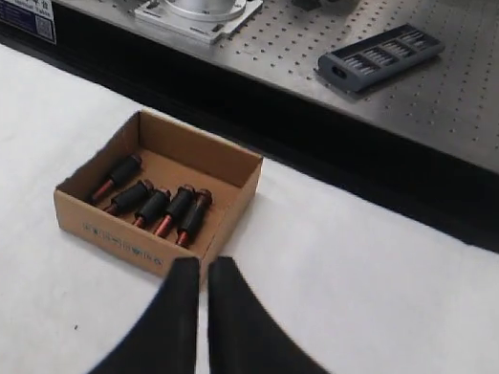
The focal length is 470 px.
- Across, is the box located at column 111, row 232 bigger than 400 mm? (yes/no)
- No.
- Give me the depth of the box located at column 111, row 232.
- Its depth is about 41.1 cm.
